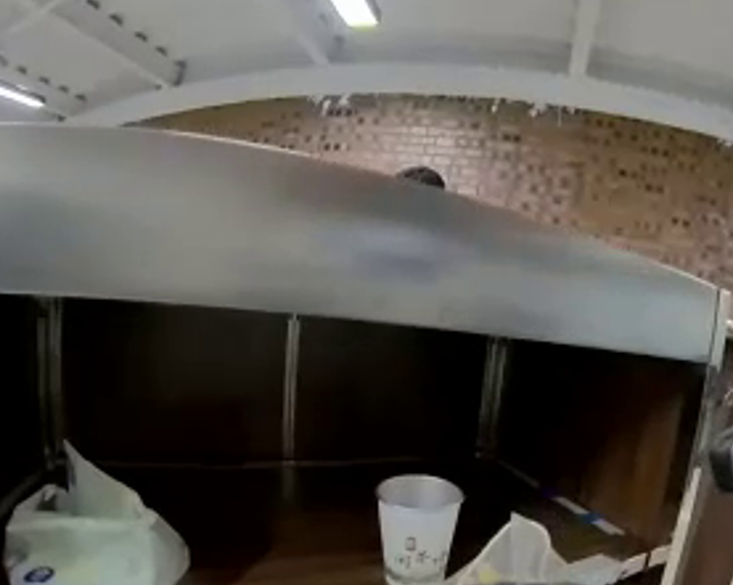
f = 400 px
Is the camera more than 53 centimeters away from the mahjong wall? I can't see the mahjong wall here.
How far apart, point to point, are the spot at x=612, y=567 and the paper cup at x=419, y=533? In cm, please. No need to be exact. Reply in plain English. Approximately 22 centimeters.
